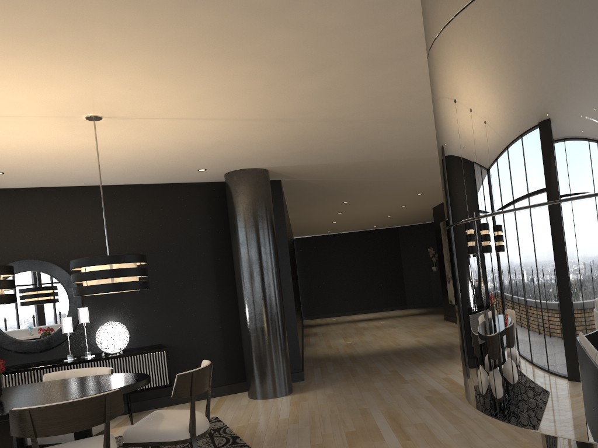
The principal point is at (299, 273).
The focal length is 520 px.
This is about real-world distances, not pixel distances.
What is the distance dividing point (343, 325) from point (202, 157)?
9.11 metres

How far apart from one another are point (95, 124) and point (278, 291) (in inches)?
118

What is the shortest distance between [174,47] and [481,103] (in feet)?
6.74

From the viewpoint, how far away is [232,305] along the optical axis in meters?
6.64

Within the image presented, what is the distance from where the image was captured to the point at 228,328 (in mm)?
6600

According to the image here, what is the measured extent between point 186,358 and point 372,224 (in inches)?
384

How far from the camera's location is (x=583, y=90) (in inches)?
47.4

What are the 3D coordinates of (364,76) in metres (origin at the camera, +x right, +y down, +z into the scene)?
(0.46, -1.39, 3.63)

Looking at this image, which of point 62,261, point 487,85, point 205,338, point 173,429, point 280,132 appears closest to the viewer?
point 487,85

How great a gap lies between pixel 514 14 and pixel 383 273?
15822mm

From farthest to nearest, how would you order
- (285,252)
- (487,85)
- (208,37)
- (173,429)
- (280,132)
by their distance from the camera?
(285,252), (280,132), (173,429), (208,37), (487,85)

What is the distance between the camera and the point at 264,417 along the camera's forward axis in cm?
527

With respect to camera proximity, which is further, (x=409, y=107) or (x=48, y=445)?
(x=409, y=107)

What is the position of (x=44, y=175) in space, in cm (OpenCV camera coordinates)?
(-266, -102, 538)

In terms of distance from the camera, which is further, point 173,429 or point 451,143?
point 173,429

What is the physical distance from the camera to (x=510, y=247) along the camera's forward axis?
1384 mm

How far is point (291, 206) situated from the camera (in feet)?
31.7

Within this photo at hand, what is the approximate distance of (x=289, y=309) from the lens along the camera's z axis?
692cm

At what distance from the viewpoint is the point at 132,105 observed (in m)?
3.69

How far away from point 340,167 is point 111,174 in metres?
2.78

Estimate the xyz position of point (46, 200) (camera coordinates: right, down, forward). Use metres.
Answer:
(-2.89, -0.84, 5.89)

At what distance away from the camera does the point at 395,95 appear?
411cm

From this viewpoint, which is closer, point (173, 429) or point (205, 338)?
point (173, 429)
